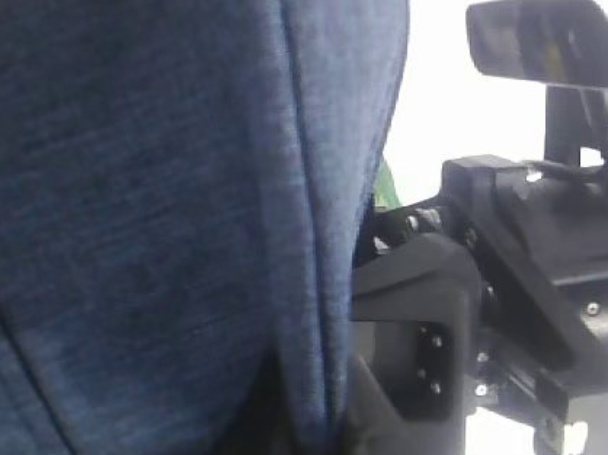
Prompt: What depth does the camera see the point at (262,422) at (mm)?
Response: 94mm.

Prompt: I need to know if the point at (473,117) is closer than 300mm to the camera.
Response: No.

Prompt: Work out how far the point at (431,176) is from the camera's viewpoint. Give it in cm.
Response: 37.0cm.

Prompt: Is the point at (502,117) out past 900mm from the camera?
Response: No.

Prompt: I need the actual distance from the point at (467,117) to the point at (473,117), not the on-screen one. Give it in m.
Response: 0.005m.

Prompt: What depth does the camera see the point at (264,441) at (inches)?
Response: 3.5in.

